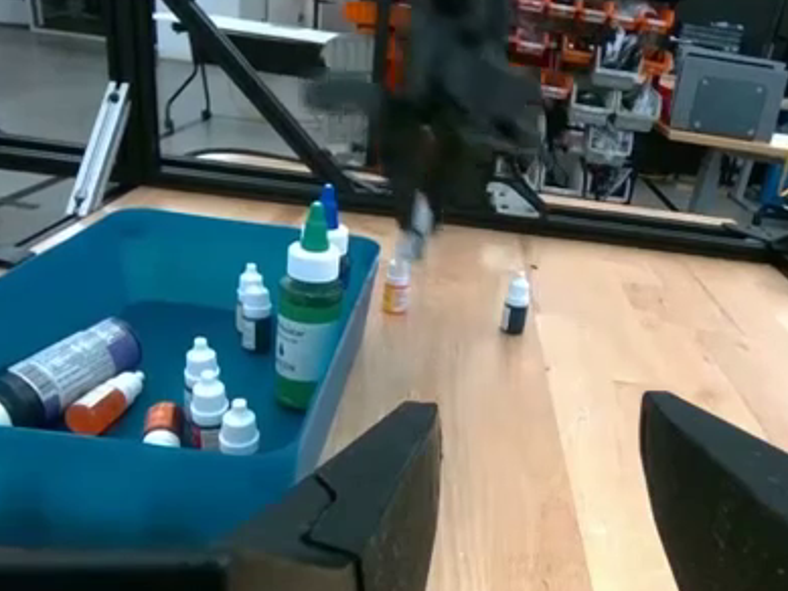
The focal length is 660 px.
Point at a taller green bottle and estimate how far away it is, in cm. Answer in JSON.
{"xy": [310, 292], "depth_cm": 34.6}
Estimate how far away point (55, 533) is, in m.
0.252
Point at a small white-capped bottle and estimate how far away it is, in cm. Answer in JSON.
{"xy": [240, 434], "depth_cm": 28.6}
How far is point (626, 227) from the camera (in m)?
0.756
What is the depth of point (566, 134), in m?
2.327
